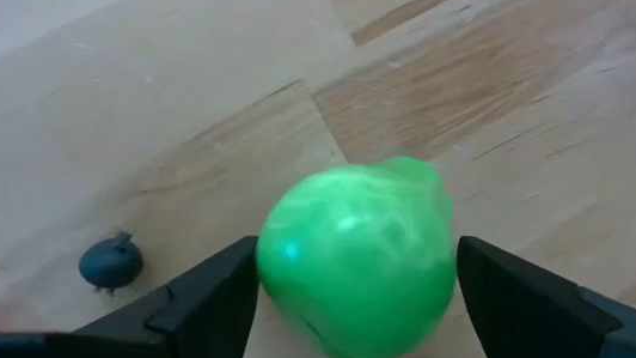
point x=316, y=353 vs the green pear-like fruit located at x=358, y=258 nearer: the green pear-like fruit located at x=358, y=258
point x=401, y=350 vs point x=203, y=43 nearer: point x=401, y=350
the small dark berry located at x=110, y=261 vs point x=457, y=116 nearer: the small dark berry located at x=110, y=261
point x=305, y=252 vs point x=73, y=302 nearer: point x=305, y=252
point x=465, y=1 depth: 13 cm
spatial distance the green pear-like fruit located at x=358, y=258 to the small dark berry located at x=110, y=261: 7 cm
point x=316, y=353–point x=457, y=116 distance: 9 cm
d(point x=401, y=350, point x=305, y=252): 4 cm
